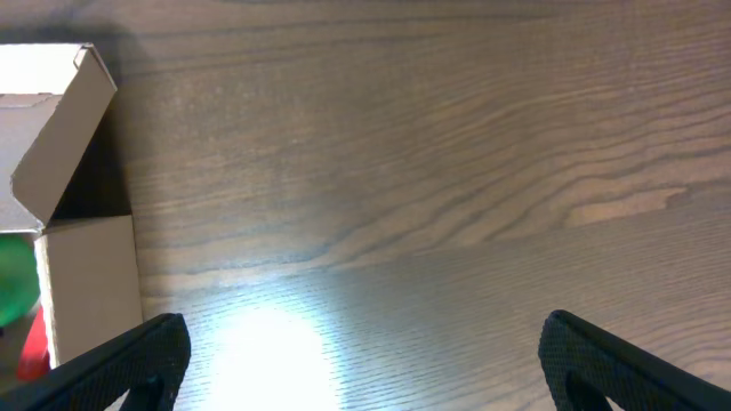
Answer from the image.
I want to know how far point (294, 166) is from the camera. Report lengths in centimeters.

Looks like 32.8 cm.

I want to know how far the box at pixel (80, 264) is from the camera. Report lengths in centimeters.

Looks like 25.6 cm.

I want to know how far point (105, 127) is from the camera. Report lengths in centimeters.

Looks like 31.5 cm.

